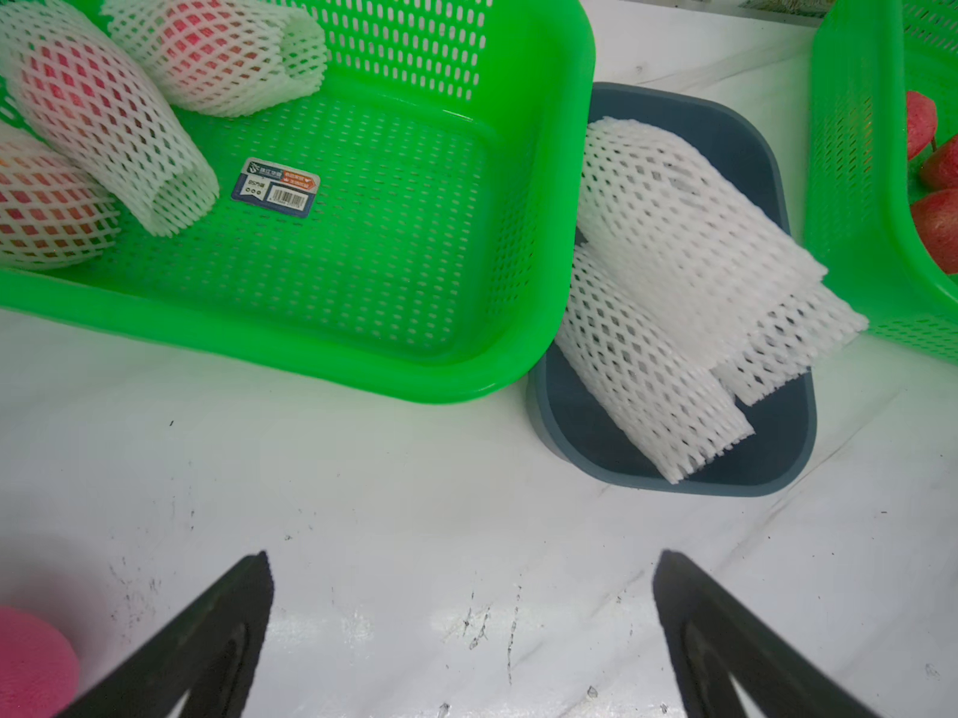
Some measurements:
Is the green basket at (400, 295) situated within 12 centimeters of the tips of the gripper's fingers, straight-line? no
in the image, relative to the dark blue plastic tub at (755, 469), is the green basket at (400, 295) left or right? left
With respect to the picture, does the dark blue plastic tub at (755, 469) head down or up to reach the green basket at (400, 295)? up
